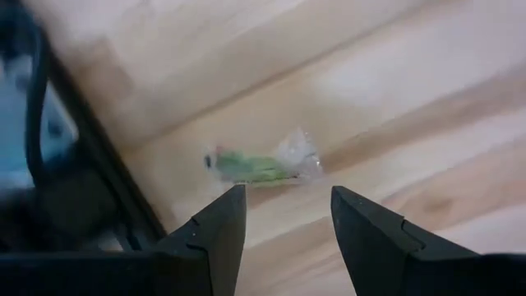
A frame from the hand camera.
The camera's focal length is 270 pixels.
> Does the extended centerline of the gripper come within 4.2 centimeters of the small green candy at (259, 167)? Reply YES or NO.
YES.
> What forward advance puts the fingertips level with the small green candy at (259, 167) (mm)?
66
